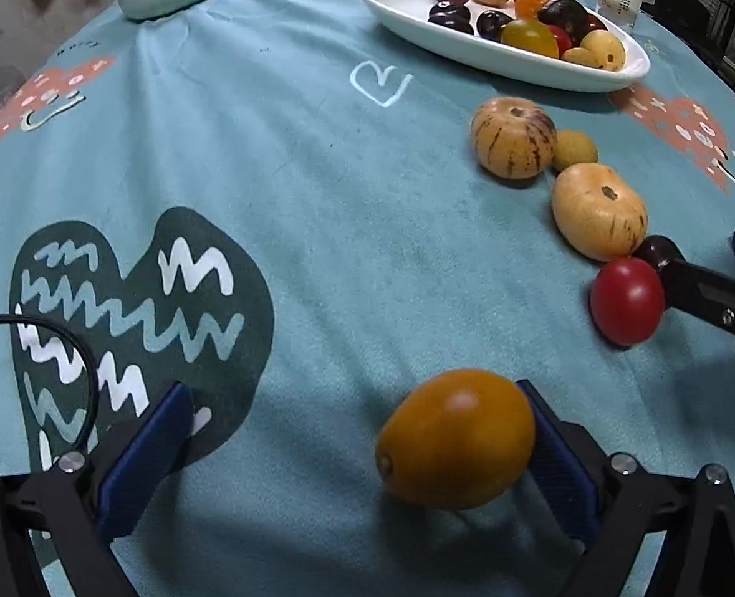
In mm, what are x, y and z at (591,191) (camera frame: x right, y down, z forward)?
(91, -41, 131)

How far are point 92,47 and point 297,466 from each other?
0.474 meters

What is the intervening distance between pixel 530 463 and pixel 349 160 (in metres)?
0.146

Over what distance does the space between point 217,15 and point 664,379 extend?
45.1 cm

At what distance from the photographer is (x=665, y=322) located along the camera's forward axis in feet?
0.429

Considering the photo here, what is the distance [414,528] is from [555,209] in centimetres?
13.0

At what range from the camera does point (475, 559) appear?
90 mm

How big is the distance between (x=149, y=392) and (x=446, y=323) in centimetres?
10.5

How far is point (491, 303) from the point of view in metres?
0.135

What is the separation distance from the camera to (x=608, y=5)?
0.291 meters

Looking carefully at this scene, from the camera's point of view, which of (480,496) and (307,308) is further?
(307,308)

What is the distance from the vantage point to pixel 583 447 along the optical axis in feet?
0.251

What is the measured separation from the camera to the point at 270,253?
0.143 meters

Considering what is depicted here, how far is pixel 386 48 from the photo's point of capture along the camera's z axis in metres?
0.230

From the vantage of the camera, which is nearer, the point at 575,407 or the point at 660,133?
the point at 575,407

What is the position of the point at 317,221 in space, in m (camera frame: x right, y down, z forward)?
(-0.020, -0.031, 0.152)

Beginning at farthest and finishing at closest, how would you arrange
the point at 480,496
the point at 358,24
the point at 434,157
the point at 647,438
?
the point at 358,24
the point at 434,157
the point at 647,438
the point at 480,496

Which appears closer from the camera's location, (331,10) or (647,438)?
(647,438)

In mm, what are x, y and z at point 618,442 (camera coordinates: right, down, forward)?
(88, 52, 106)

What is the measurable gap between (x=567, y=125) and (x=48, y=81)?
0.465 meters

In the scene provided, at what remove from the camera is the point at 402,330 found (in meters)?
0.129

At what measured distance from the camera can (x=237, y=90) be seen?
0.668 feet

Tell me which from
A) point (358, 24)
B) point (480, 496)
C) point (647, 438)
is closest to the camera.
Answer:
point (480, 496)
